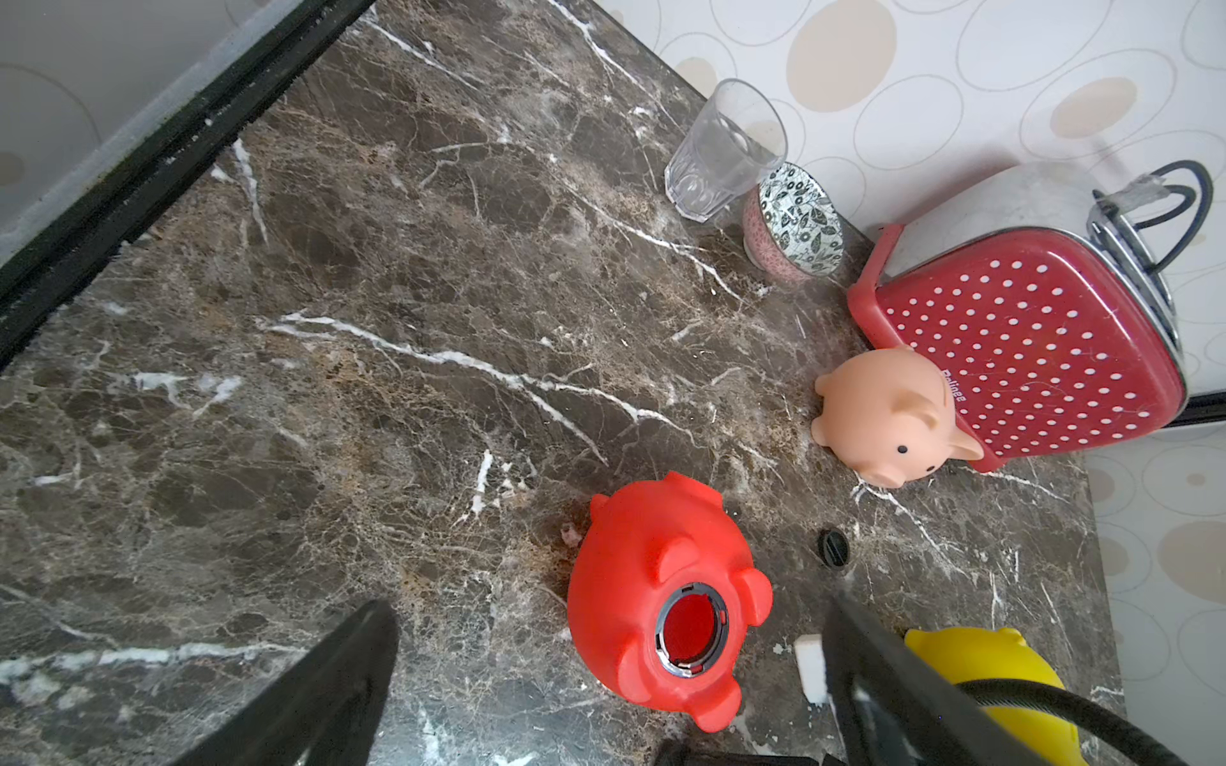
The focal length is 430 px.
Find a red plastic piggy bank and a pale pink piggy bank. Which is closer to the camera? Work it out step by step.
Red plastic piggy bank: pixel (670, 592), depth ~ 21.7 cm
Pale pink piggy bank: pixel (887, 426), depth ~ 36.2 cm
Compare the depths: 21.7 < 36.2
Closer: red plastic piggy bank
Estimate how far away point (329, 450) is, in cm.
25.2
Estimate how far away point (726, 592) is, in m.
0.229
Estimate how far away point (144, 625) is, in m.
0.203
